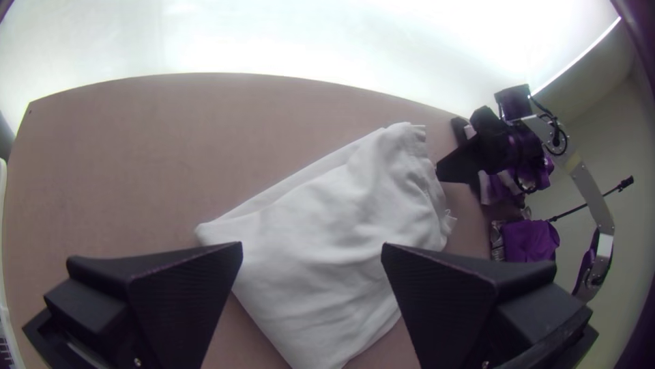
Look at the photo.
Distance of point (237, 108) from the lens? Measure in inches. 11.3in.
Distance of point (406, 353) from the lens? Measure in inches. 9.6in.
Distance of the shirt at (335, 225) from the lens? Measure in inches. 8.6in.
